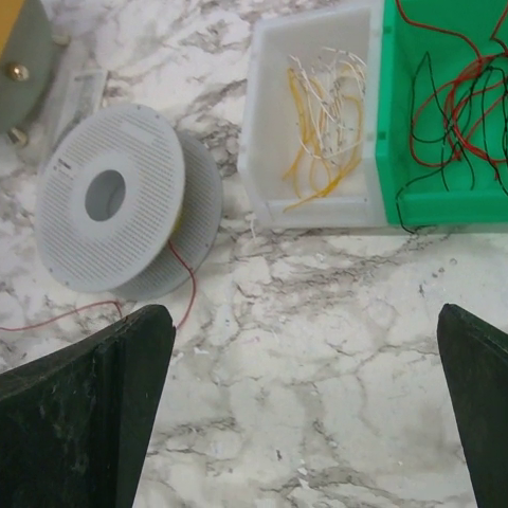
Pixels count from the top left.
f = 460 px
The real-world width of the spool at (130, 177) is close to 20.3 cm.
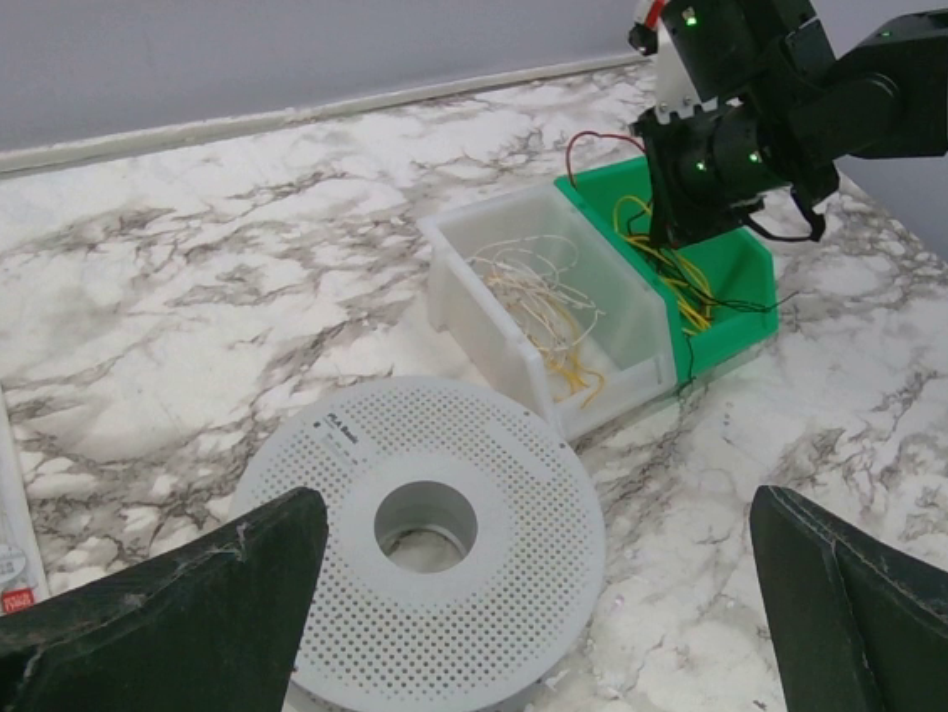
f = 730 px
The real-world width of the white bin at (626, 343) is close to 13.3 cm.
